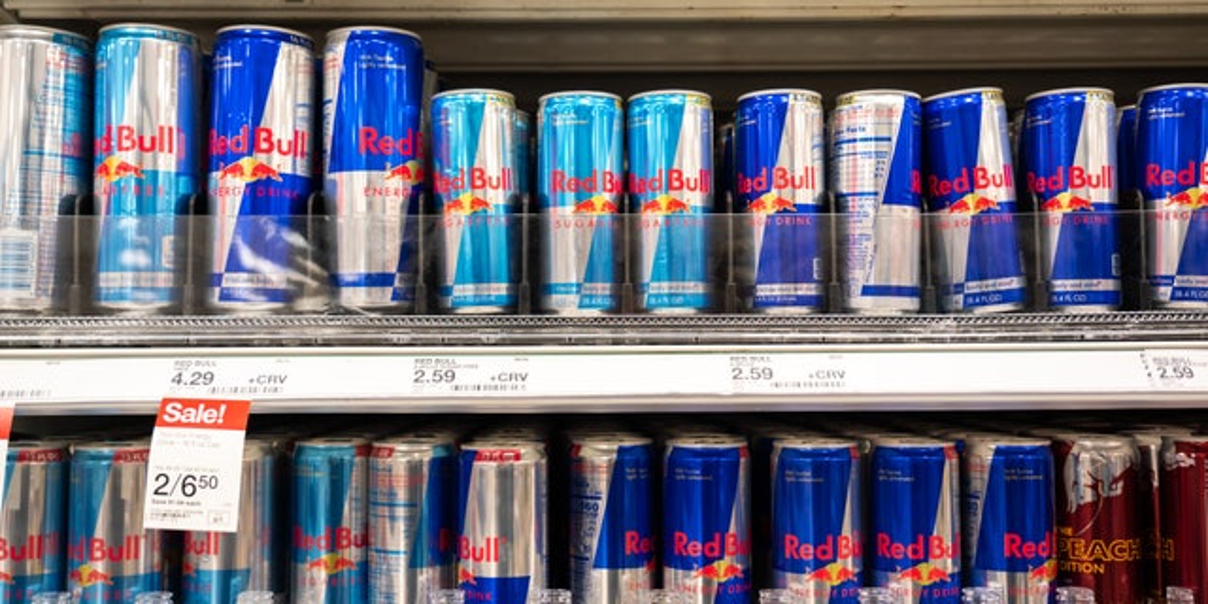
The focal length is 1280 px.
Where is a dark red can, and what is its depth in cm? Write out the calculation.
Position in the image: (1186, 514)
Edge pixels: (1184, 436), (1195, 601)
Span in pixels = sqrt((1195 - 1184)^2 + (601 - 436)^2) = 165 px
True span: about 9.7 cm
Depth = focal length * true span / span in pixels = 1280 * 9.7 / 165 = 75.2 cm
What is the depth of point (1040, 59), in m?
0.973
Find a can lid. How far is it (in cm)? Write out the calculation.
Position in the image: (1071, 91)
Edge pixels: (1023, 99), (1112, 91)
Span in pixels = sqrt((1112 - 1023)^2 + (99 - 91)^2) = 89 px
True span: about 5.3 cm
Depth = focal length * true span / span in pixels = 1280 * 5.3 / 89 = 76.2 cm
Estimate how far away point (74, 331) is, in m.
0.731
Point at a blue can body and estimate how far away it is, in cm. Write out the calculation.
Position in the image: (146, 161)
Edge pixels: (138, 308), (150, 25)
Span in pixels = sqrt((150 - 138)^2 + (308 - 25)^2) = 283 px
True span: about 16.6 cm
Depth = focal length * true span / span in pixels = 1280 * 16.6 / 283 = 75.1 cm
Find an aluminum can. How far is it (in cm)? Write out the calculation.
Position in the image: (372, 163)
Edge pixels: (372, 31), (376, 310)
Span in pixels = sqrt((376 - 372)^2 + (310 - 31)^2) = 279 px
True span: about 16.6 cm
Depth = focal length * true span / span in pixels = 1280 * 16.6 / 279 = 76.2 cm
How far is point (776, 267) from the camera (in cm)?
74.5
